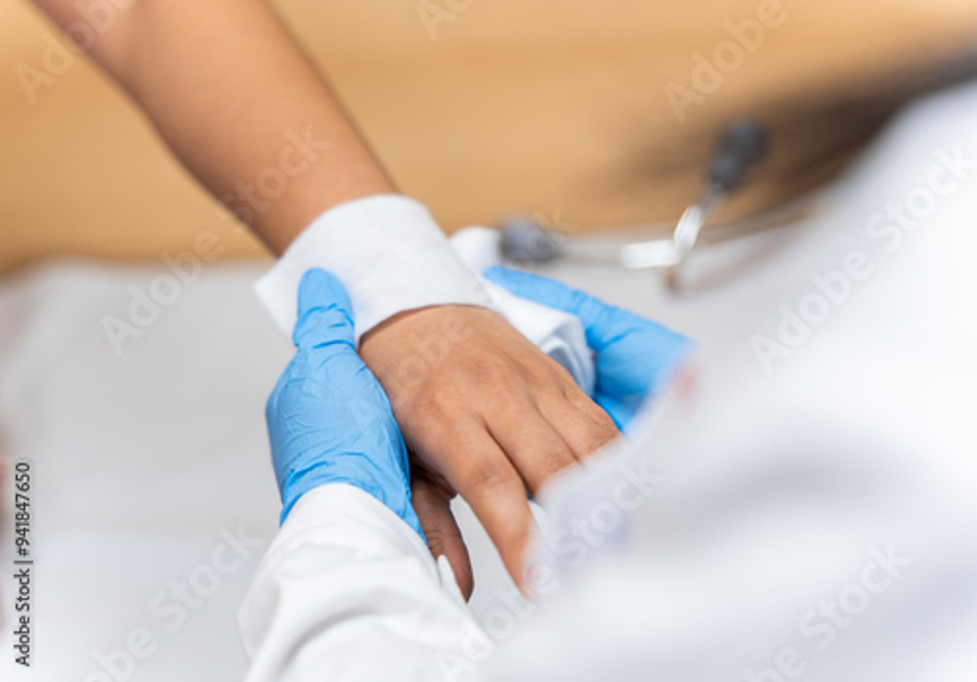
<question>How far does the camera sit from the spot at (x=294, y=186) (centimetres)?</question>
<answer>80.3cm</answer>
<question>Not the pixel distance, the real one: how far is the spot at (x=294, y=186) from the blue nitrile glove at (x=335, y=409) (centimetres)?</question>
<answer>14.7cm</answer>
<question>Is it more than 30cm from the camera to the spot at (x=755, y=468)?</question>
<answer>Yep</answer>
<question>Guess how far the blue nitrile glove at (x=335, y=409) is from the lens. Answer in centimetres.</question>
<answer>71.1cm</answer>
